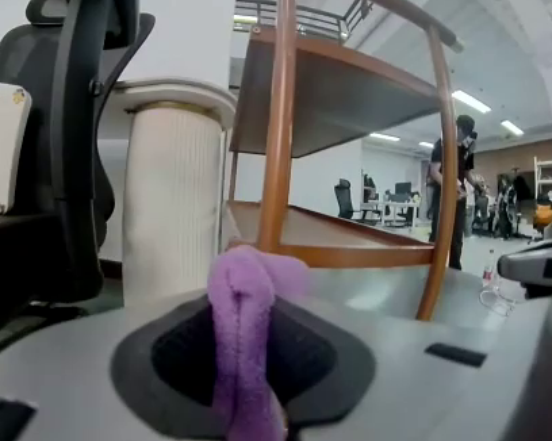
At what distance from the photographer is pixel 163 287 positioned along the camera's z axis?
0.455m

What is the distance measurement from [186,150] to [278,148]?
35.4cm

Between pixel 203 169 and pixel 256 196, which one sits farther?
pixel 256 196

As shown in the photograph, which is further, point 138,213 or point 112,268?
point 112,268

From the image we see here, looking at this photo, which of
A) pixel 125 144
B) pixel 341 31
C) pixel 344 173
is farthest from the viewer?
pixel 344 173

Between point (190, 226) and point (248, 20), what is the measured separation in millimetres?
3361

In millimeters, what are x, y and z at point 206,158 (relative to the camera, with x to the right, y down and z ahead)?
(-171, -152, 469)

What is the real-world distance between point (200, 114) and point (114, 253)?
2.763ft

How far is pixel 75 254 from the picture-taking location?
5.87 inches

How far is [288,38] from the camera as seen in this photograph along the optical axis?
0.460 ft

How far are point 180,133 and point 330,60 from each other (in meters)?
0.370

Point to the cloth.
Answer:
(244, 365)

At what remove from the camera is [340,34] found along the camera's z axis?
2.483 m

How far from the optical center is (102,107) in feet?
0.859

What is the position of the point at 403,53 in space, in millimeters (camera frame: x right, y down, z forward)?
(1869, -2159, 2085)

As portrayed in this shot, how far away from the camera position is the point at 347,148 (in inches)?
155.01

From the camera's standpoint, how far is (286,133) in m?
0.157

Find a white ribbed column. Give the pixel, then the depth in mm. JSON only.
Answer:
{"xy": [175, 183], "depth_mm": 427}

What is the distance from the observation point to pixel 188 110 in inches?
15.71
